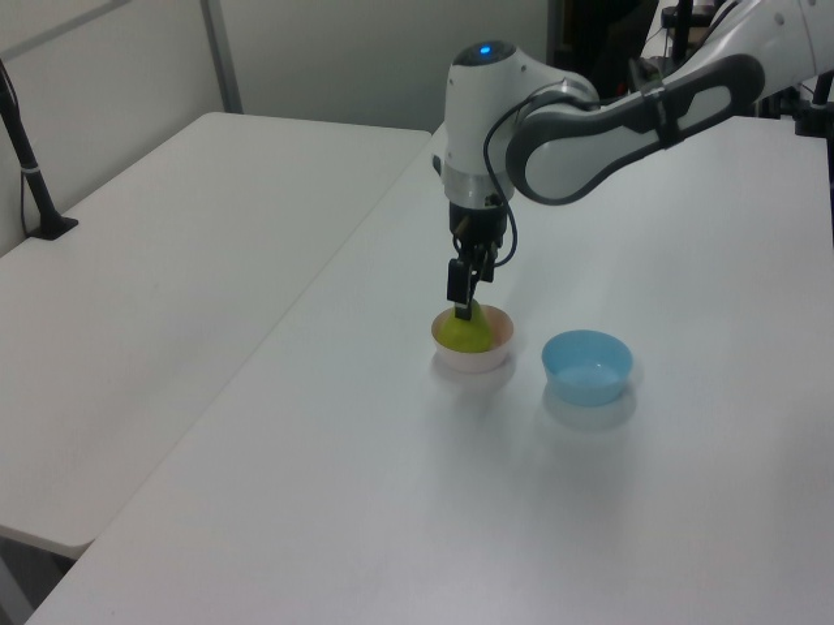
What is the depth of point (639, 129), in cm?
78.6
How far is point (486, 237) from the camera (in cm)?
98.5
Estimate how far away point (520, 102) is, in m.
0.88
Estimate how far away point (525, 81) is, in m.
0.87
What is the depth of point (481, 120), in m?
0.88
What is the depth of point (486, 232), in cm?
98.0
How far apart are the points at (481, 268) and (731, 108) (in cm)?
36.1
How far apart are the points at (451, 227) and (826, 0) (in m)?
0.46
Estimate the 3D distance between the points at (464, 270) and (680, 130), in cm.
30.7
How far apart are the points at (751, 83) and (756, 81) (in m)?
0.005
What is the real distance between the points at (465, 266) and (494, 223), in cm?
6.3
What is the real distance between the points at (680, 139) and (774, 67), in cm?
10.8
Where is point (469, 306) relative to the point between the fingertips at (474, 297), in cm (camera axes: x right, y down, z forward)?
-1.1, 1.3, -5.4
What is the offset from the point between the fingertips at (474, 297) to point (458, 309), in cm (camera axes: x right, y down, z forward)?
-2.6, 1.6, -5.2
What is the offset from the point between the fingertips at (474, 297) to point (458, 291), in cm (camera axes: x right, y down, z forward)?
-2.7, -0.7, -7.0
